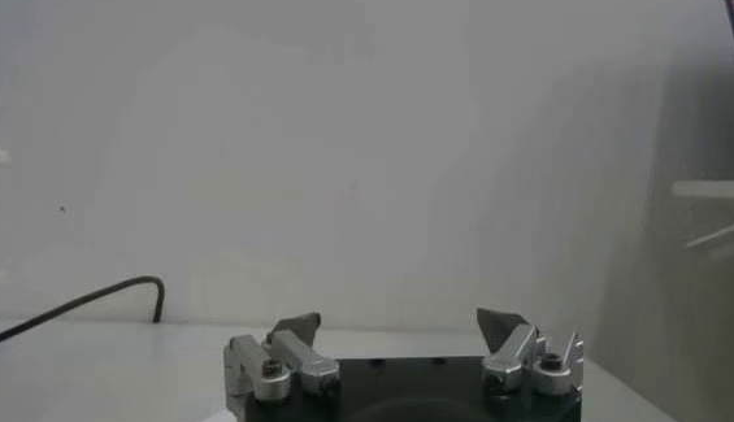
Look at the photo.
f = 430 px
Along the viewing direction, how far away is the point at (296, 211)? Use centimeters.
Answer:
About 53.4cm from the camera.
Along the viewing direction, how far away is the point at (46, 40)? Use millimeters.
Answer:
Roughly 487mm.
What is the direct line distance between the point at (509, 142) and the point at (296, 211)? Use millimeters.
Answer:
approx 289mm
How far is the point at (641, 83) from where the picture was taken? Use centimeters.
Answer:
Its depth is about 57.2cm.
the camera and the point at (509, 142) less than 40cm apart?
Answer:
No.
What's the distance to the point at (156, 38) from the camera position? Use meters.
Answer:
0.499m, roughly.
